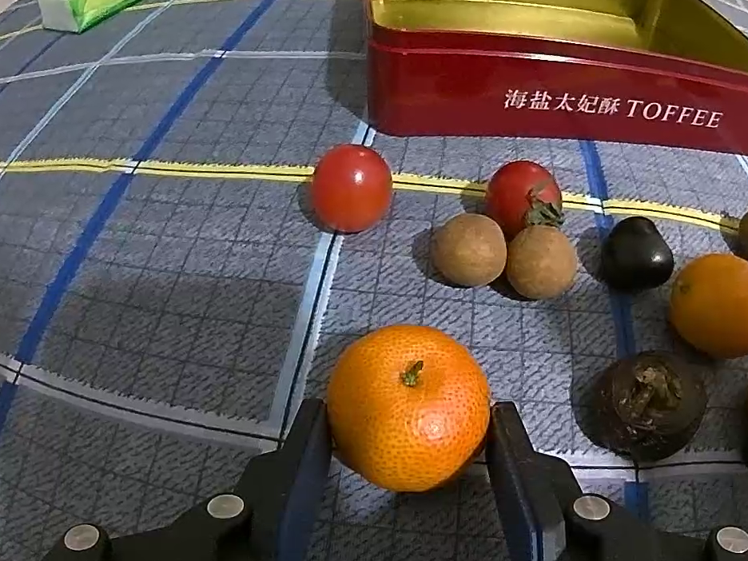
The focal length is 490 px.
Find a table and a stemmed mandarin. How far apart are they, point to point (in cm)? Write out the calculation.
Table: pixel (83, 304), depth ≈ 15.4 cm
Stemmed mandarin: pixel (407, 405), depth ≈ 10.3 cm
Difference in the image plane ≈ 12.2 cm
Depth difference = 15.4 − 10.3 = 5.1 cm
Distance = √(difference in the image plane² + depth difference²) = √(12.2² + 5.1²) = 13.2 cm
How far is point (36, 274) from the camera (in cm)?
16.1
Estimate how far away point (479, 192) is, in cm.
19.2
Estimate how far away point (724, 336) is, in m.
0.13
